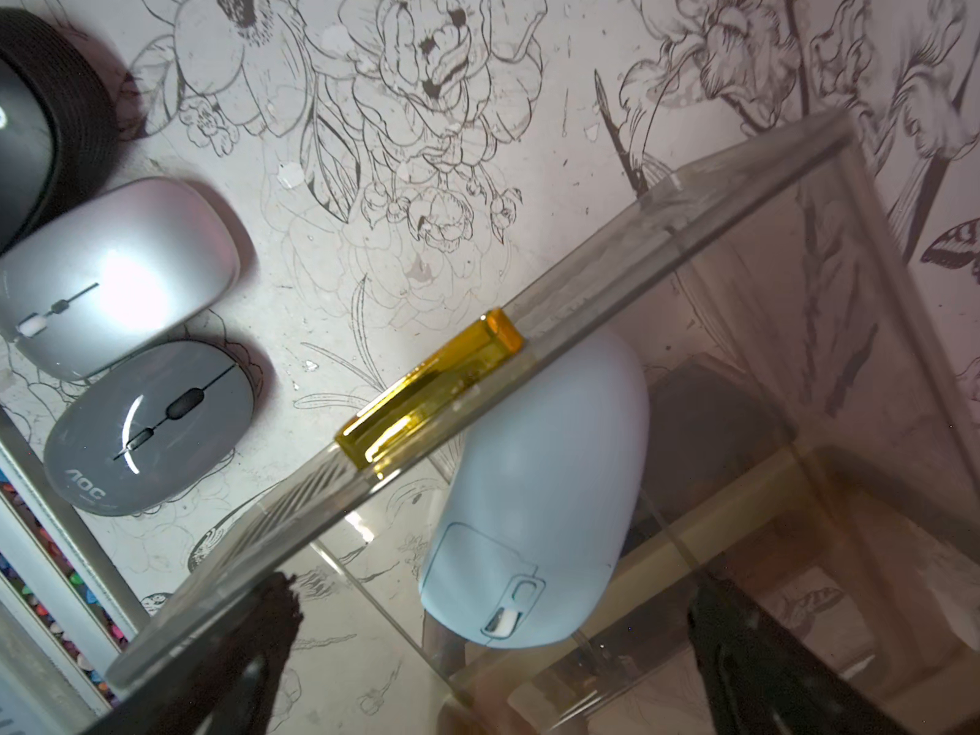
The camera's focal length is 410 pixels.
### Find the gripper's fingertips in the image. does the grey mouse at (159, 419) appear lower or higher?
higher

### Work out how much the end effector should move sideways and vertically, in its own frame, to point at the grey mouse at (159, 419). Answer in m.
0.155 metres left, then 0.021 metres down

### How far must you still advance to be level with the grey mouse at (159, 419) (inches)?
~3.8 inches

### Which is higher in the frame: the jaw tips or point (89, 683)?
the jaw tips

